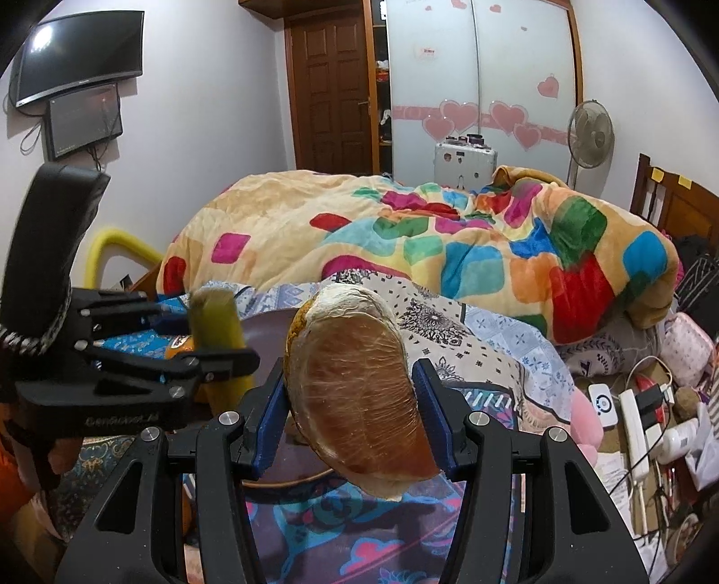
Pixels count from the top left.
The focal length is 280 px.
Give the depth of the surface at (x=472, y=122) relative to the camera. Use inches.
57.8in.
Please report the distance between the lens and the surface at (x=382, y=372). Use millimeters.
104mm.
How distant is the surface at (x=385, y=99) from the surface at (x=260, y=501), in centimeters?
209.8cm.
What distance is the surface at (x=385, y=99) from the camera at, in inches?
61.4in.
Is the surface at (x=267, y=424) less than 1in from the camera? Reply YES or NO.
NO.
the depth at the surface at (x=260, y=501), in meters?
0.145m.
